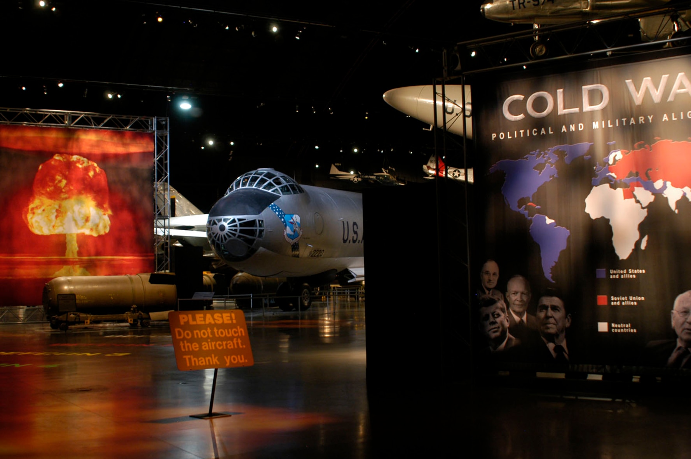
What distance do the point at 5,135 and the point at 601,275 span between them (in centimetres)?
2199

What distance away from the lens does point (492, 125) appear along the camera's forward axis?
31.7ft

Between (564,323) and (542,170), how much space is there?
203 centimetres

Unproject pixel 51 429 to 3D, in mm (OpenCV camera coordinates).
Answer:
(-2867, 1953, 6717)

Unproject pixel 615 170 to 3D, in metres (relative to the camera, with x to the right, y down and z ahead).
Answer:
(3.44, -0.75, 8.80)

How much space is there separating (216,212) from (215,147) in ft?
56.3

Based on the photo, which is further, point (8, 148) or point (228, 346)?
point (8, 148)

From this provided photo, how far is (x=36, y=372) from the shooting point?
11171 millimetres

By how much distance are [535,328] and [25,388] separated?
6948 mm

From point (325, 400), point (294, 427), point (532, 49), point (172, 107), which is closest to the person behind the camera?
point (294, 427)

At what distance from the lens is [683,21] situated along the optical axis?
474 inches

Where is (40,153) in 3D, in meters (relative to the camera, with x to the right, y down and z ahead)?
(-10.92, -2.74, 24.56)

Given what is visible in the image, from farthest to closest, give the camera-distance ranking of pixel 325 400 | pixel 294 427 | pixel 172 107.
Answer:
pixel 172 107 > pixel 325 400 > pixel 294 427

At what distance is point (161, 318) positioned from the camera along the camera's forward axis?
2259 centimetres

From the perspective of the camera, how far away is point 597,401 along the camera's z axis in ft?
26.4

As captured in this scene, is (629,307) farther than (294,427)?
Yes

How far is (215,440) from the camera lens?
6.20m

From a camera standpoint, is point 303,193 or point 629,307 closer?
point 629,307

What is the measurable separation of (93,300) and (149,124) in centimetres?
870

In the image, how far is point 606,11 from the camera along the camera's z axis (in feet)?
36.9

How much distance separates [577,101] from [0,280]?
20.9 meters

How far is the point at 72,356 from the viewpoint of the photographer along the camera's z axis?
13.6 m

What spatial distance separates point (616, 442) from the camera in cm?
602
